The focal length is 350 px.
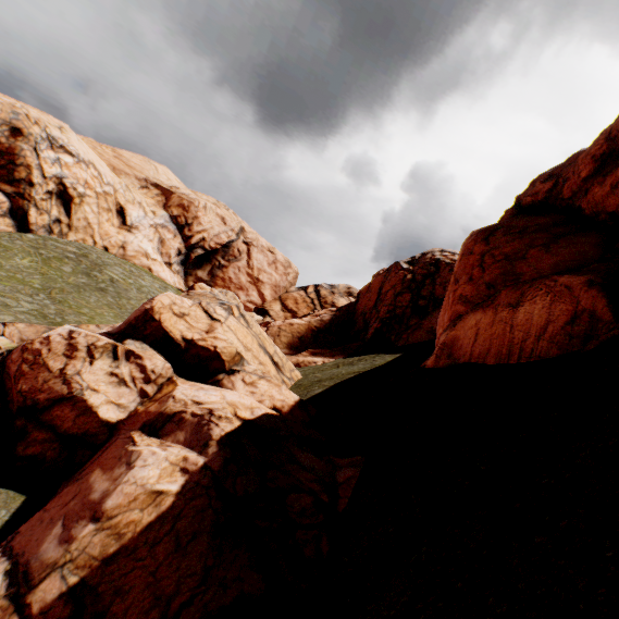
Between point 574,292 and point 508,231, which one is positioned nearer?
point 574,292

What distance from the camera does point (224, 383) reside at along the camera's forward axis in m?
16.0

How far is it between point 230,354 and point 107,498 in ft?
31.6

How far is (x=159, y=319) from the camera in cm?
1578

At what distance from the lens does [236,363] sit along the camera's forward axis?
17.2 meters

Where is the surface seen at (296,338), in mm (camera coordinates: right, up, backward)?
(-1315, -2920, -34241)

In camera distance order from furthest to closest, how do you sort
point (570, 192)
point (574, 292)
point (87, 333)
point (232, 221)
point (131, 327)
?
point (232, 221), point (131, 327), point (87, 333), point (570, 192), point (574, 292)

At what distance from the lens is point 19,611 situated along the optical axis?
600cm

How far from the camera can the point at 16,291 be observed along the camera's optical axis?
22.7 m

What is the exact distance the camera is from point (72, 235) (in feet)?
126

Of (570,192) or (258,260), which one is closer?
(570,192)

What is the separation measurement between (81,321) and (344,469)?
69.8 ft

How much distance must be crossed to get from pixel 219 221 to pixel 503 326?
178 ft

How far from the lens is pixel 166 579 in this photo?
21.3 feet

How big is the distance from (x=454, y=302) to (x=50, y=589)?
15.0 m

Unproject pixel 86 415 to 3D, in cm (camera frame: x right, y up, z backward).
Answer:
(-742, -352, -1162)

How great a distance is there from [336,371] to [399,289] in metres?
13.9

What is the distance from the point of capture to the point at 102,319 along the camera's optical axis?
25.3 metres

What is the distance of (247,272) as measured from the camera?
63145 millimetres

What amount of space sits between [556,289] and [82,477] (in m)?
14.6

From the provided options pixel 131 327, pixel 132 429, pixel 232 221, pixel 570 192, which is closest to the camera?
pixel 132 429

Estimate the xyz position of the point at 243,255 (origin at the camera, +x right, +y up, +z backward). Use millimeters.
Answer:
(-12017, 9748, -62961)

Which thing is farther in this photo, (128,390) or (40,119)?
(40,119)
